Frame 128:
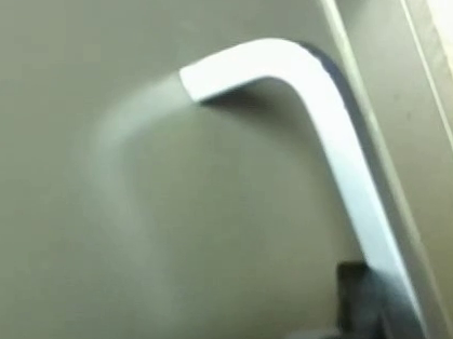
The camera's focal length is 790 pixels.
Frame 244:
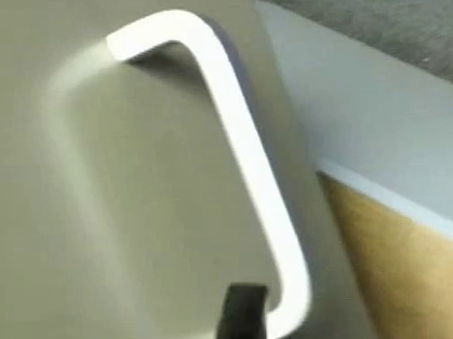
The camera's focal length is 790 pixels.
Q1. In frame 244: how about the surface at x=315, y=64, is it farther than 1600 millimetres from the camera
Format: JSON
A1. {"value": false}

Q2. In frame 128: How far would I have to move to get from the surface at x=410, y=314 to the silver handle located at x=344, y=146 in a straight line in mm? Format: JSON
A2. {"value_mm": 36}

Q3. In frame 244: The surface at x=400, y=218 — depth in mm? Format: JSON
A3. {"value_mm": 428}

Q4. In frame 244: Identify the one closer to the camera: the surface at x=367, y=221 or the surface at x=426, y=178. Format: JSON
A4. {"value": "surface at x=367, y=221"}

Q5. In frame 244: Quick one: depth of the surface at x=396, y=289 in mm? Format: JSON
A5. {"value_mm": 432}

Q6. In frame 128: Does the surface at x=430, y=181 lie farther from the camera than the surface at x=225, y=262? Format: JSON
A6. {"value": true}

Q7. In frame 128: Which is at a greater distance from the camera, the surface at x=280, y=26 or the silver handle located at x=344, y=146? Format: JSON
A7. {"value": "surface at x=280, y=26"}

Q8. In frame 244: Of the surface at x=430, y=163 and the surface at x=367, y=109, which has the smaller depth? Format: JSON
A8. {"value": "surface at x=430, y=163"}

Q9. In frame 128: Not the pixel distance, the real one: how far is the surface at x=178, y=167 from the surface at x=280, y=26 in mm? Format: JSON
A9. {"value_mm": 77}

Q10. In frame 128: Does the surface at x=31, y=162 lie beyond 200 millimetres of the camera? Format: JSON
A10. {"value": false}

